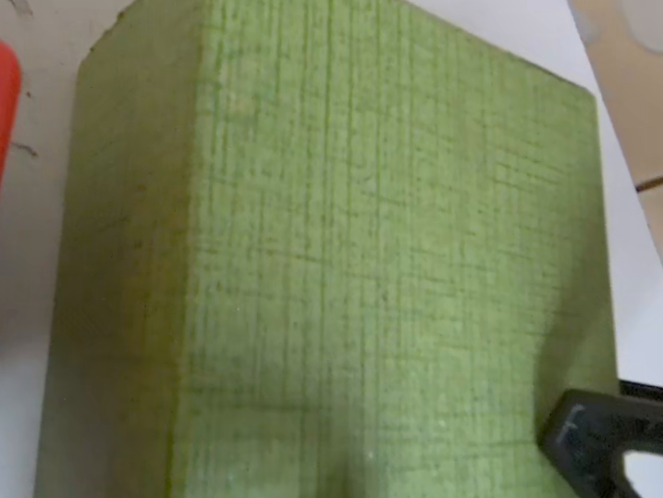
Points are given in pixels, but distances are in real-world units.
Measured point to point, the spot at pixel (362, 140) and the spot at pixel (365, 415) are 1.9 inches apart.
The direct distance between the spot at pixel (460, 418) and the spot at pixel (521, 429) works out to 0.8 inches.
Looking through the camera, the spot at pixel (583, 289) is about 6.6 inches away.
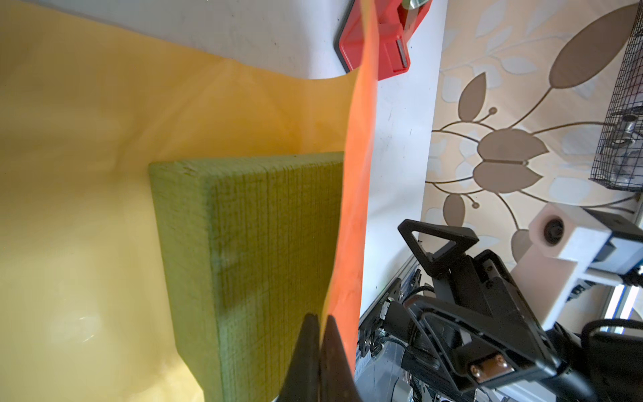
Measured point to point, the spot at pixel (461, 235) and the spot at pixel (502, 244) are 19.8 inches apart.
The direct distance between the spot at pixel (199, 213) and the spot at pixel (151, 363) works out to 4.9 inches.
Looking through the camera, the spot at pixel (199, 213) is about 3.7 inches away.
